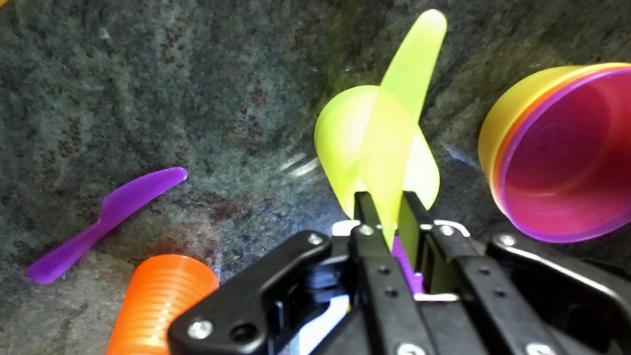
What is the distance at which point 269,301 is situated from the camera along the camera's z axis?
0.095m

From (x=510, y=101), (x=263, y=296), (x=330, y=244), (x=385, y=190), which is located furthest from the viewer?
(x=510, y=101)

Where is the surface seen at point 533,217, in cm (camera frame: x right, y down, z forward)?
(15.8, 2.8, 26.5)

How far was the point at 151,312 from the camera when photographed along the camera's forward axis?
269mm

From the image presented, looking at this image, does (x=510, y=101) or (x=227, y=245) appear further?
(x=227, y=245)

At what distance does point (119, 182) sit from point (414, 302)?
0.262m

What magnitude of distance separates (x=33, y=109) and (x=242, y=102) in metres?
0.141

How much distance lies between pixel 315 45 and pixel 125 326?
0.791 ft

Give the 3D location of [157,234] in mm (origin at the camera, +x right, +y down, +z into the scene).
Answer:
(-135, 47, 304)

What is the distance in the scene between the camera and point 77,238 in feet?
0.968

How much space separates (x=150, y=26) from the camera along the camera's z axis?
0.227 metres

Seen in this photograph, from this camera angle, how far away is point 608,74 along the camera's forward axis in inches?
7.91

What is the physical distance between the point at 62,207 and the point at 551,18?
1.252 feet

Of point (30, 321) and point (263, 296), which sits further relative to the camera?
point (30, 321)

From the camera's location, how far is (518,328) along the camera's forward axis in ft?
0.245

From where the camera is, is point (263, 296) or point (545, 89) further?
point (545, 89)

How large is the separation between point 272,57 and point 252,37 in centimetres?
1.7

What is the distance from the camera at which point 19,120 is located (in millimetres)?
250

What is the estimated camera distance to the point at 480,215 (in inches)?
12.49

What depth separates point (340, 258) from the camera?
12.0 cm

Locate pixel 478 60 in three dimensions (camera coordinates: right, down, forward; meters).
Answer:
(0.111, -0.083, 0.252)

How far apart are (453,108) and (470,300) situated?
20.6cm

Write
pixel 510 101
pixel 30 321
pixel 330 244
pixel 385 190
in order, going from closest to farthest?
pixel 330 244, pixel 385 190, pixel 510 101, pixel 30 321
